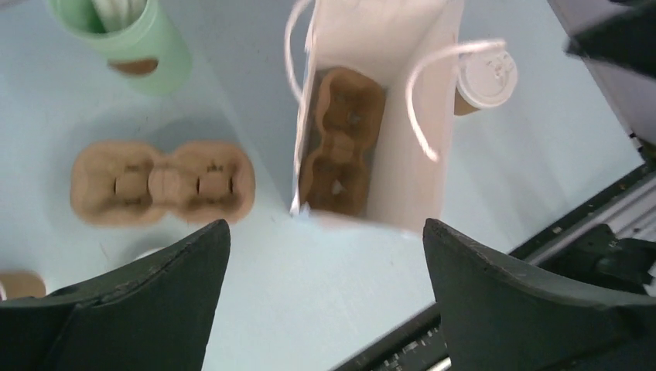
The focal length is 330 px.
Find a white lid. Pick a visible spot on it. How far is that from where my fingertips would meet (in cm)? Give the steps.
Where the fingertips would meet: at (326, 226), depth: about 14.9 cm
White lid: at (488, 69), depth: about 46.3 cm
Ahead = object depth - fingertip depth = 46.3 - 14.9 = 31.4 cm
Right of the fingertips: about 22.4 cm
Down from the fingertips: about -18.2 cm
Straight-line distance = sqrt(ahead^2 + right^2 + down^2) = sqrt(31.4^2 + 22.4^2 + (-18.2)^2) = 42.6 cm
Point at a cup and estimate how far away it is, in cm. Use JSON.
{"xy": [144, 49], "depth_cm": 39.3}
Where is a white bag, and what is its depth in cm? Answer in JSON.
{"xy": [388, 39], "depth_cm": 38.9}
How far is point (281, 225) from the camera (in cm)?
50.3
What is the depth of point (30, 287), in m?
0.420
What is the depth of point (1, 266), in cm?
44.8
